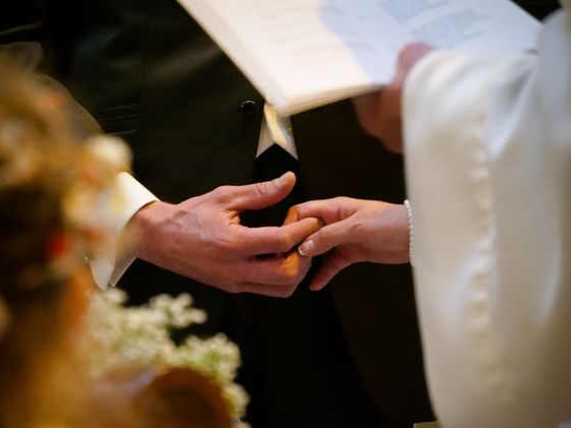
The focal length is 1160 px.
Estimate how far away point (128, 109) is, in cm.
119.5
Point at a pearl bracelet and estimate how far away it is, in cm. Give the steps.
Pixel: (409, 230)
Edges: (407, 199), (411, 264)
Size in pixels = √((411 − 407)² + (264 − 199)²) = 65 px
Actual size ≈ 6.0 cm
Distance from the camera = focal length × actual size ÷ size in pixels = 1160 × 6.0 ÷ 65 = 107.1 cm
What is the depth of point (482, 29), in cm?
89.4
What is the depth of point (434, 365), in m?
0.860
